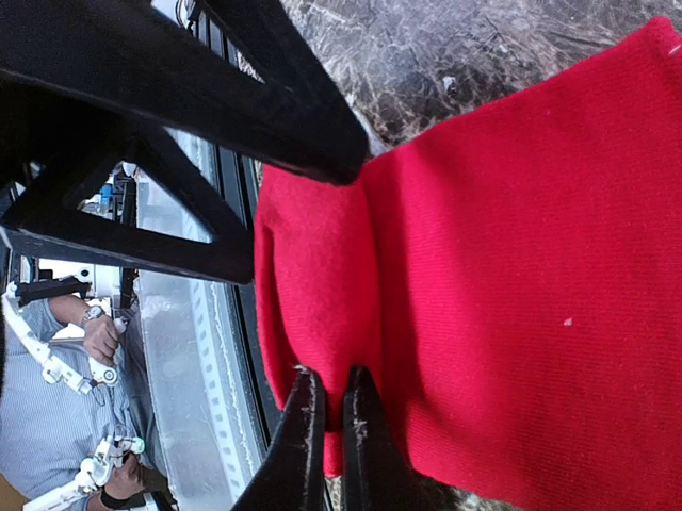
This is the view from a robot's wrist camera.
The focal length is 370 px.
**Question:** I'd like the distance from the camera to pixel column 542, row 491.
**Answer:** approx. 5.2 cm

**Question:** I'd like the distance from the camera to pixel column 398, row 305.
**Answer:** approx. 8.3 cm

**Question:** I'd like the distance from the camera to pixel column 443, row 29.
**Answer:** approx. 7.5 cm

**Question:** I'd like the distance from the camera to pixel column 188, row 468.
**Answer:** approx. 32.4 cm

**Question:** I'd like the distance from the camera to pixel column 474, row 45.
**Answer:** approx. 6.8 cm

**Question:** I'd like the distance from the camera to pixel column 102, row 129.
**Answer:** approx. 9.8 cm

